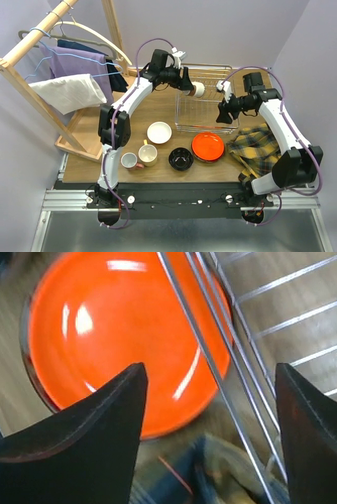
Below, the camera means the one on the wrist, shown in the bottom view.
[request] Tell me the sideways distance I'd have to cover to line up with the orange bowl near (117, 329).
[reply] Left: 7.6cm
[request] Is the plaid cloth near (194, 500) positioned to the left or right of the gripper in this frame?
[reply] Left
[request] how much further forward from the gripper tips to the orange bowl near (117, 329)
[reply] 11.0cm
